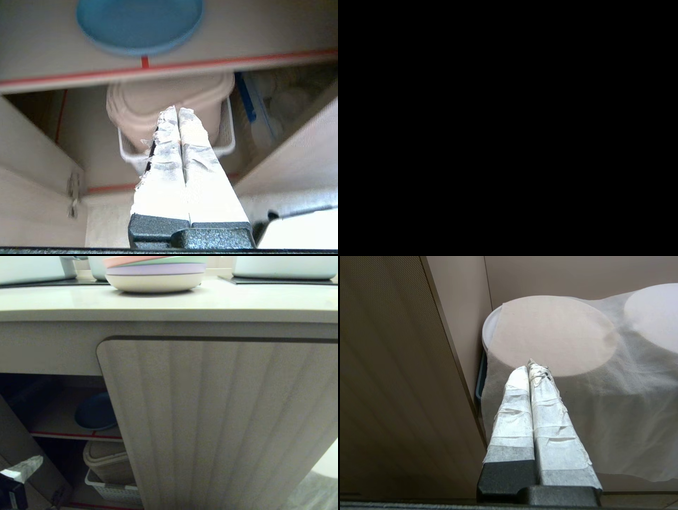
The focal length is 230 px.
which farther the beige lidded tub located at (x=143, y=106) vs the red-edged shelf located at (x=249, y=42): the beige lidded tub
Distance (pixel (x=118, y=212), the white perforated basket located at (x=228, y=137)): 0.41 meters
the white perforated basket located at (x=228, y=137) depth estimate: 0.52 meters
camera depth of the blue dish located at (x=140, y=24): 0.37 meters
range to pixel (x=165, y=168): 0.08 meters
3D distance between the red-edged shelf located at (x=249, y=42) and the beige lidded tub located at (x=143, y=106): 0.20 meters
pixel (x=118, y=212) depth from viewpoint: 0.69 meters
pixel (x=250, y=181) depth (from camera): 0.52 meters
